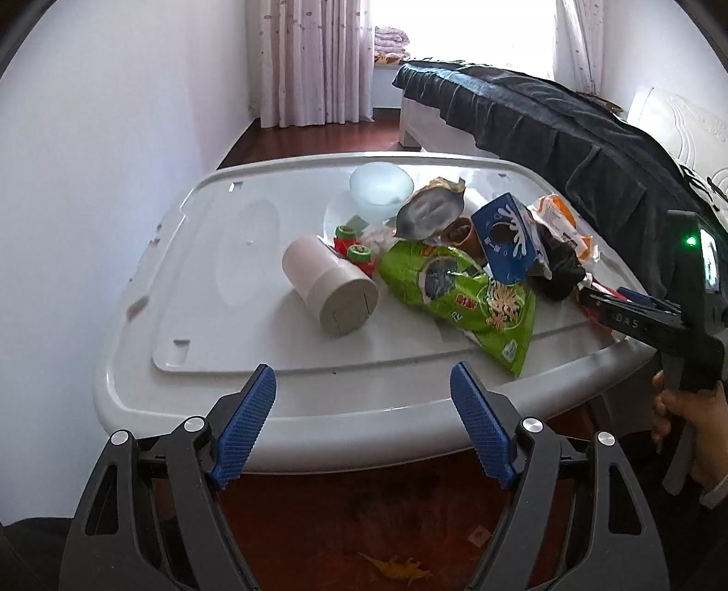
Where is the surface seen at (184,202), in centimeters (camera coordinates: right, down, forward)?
(-27.3, -14.2, 35.4)

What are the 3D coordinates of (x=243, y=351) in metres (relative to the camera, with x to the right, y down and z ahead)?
(-0.093, 0.043, 0.204)

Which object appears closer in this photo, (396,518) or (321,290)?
(321,290)

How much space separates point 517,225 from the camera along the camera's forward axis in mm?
209

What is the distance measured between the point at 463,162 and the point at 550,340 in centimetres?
37.4

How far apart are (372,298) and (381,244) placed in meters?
0.064

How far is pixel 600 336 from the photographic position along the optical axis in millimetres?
214

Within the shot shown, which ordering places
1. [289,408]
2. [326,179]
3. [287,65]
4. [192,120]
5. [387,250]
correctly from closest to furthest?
[289,408] → [387,250] → [326,179] → [192,120] → [287,65]

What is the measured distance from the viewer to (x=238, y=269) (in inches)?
10.42

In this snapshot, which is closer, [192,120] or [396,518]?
[396,518]

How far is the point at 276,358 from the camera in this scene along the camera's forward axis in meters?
0.201

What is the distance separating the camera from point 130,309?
0.218 metres

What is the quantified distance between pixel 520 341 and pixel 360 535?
395mm

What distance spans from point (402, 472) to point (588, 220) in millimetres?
530

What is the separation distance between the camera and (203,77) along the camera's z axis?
0.777m

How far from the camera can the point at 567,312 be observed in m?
0.234

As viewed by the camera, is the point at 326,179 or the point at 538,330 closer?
the point at 538,330

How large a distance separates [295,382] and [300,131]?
6.596 ft

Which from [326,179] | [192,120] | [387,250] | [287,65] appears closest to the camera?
[387,250]

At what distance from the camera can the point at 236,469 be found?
6.6 cm

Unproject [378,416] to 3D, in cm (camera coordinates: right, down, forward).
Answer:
(0.9, 7.8, 17.1)

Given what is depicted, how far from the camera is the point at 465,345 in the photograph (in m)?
0.210

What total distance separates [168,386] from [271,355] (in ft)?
0.302
